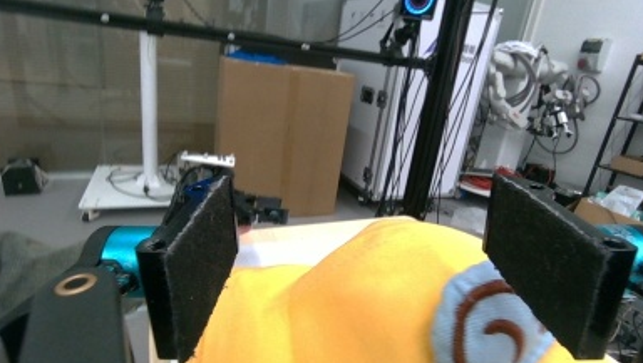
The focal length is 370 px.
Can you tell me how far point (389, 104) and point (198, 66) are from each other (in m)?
1.30

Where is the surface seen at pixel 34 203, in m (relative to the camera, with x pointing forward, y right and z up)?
(1.955, -1.549, -0.118)

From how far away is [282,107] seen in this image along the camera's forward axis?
1940 millimetres

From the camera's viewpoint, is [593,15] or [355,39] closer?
[355,39]

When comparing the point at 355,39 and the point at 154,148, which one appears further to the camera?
the point at 355,39

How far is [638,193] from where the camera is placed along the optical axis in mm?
2299

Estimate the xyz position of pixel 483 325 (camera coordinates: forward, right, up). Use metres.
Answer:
(0.104, 0.047, -0.042)

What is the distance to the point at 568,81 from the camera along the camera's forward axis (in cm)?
306.1

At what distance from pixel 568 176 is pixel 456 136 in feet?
4.98

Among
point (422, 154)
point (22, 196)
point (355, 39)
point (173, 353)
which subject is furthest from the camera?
point (355, 39)

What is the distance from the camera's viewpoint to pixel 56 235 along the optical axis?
1701 mm

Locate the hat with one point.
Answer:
(345, 316)

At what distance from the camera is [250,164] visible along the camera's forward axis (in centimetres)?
197.9

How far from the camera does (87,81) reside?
2.16m

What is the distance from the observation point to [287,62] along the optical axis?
6.956ft

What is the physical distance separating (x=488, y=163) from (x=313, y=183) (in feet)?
5.88

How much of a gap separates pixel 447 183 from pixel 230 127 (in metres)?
1.65

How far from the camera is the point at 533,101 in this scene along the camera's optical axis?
2978mm
